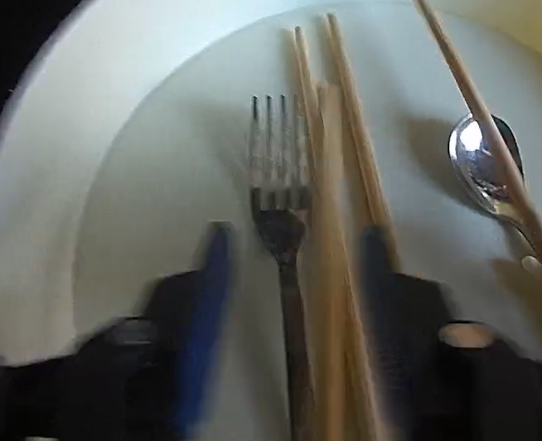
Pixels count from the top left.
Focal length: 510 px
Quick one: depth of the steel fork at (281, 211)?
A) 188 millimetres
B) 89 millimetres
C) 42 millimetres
A

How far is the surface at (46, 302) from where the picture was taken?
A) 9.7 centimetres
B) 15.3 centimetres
B

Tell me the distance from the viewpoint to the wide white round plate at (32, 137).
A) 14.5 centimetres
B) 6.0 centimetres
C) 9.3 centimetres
A

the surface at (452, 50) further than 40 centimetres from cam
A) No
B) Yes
A

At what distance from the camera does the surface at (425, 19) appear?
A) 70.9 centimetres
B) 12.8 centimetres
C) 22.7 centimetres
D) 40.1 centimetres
C

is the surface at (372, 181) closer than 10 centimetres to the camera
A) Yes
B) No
B

